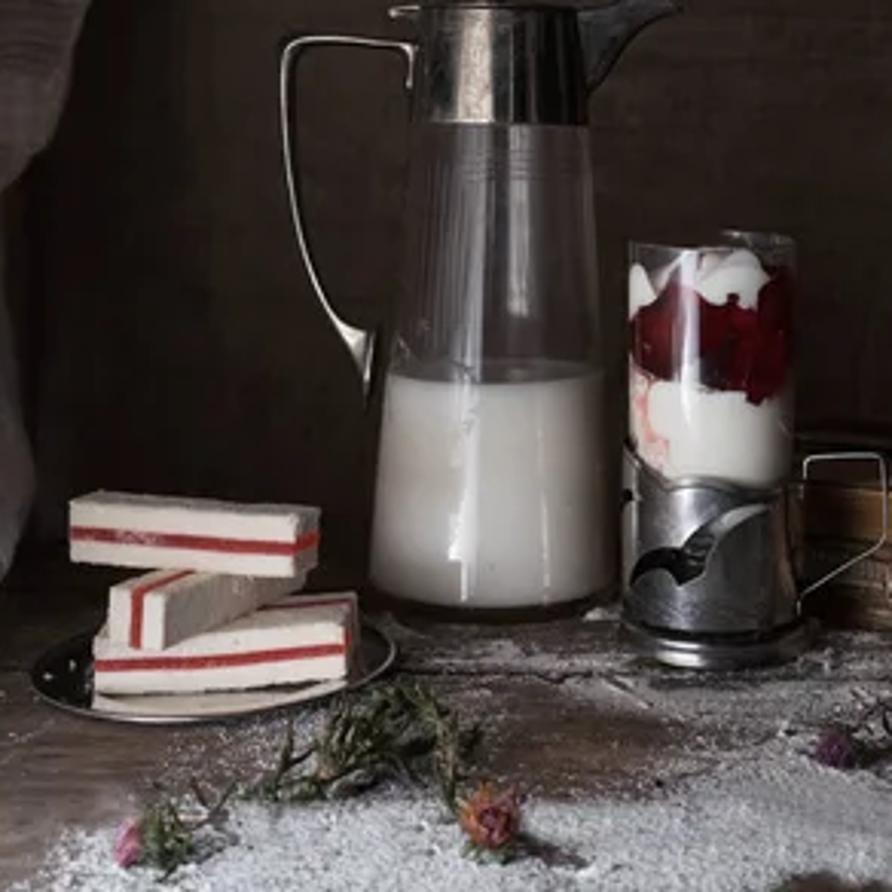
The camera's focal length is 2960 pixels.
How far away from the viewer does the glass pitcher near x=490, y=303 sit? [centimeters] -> 133.3 centimeters
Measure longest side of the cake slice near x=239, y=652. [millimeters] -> 109 millimeters
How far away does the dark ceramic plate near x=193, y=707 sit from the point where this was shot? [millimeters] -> 1194 millimeters
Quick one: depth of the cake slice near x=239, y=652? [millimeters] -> 1214 millimeters
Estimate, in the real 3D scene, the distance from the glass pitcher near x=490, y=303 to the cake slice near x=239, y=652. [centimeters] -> 20.8 centimeters
